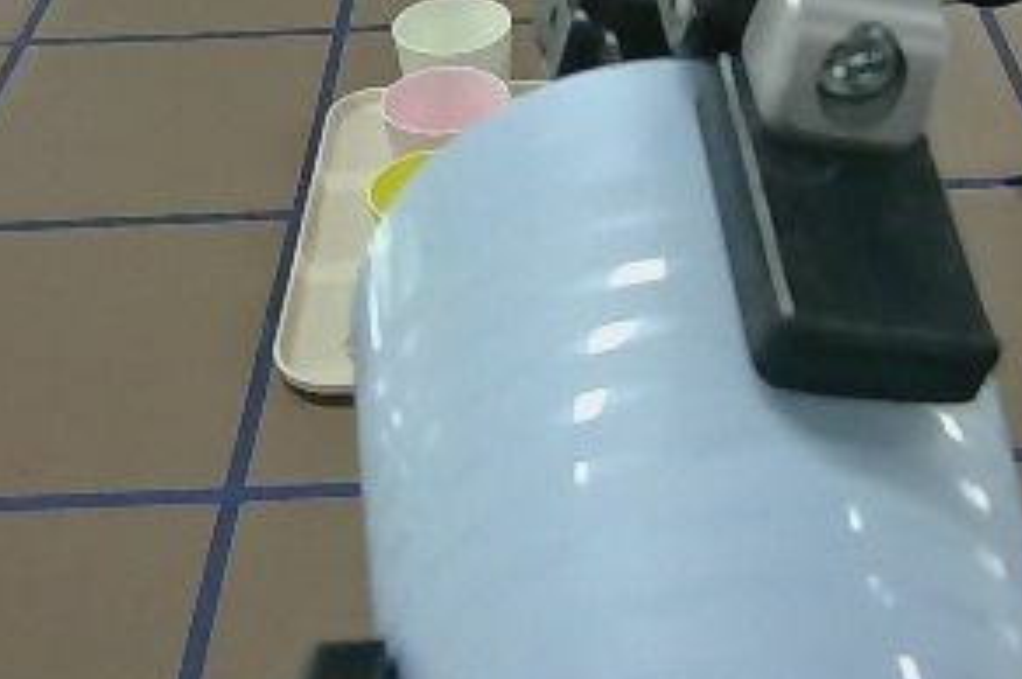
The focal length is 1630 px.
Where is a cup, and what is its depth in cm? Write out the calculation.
Pixel: (456, 29)
Opposite edges: (393, 30), (508, 38)
Size in pixels = sqrt((508 - 393)**2 + (38 - 30)**2) = 115 px
Actual size ~ 7.7 cm
Depth = focal length * actual size / size in pixels = 1630 * 7.7 / 115 = 109.1 cm
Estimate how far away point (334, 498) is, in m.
0.809
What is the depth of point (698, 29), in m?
0.167
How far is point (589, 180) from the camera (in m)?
0.166
